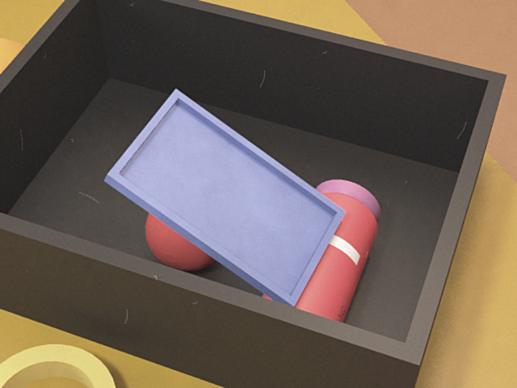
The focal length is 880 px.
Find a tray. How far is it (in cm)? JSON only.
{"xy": [228, 198], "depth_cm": 67.1}
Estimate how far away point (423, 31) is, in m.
2.20
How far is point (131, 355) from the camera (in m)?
0.70
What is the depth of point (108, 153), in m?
0.85
